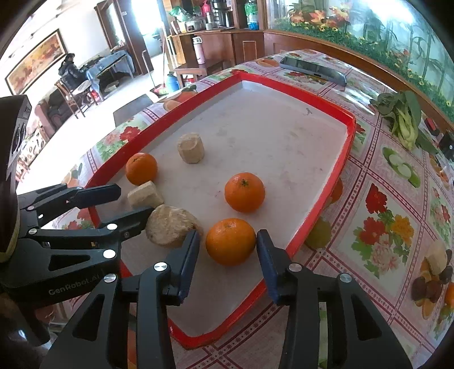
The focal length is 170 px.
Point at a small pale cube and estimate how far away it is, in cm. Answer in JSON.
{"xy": [145, 195], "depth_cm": 14.5}
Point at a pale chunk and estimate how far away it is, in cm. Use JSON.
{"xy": [167, 227], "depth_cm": 12.1}
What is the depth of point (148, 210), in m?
0.130
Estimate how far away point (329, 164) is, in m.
0.167
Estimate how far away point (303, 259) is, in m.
0.126
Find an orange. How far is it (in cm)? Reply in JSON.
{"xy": [230, 240], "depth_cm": 10.1}
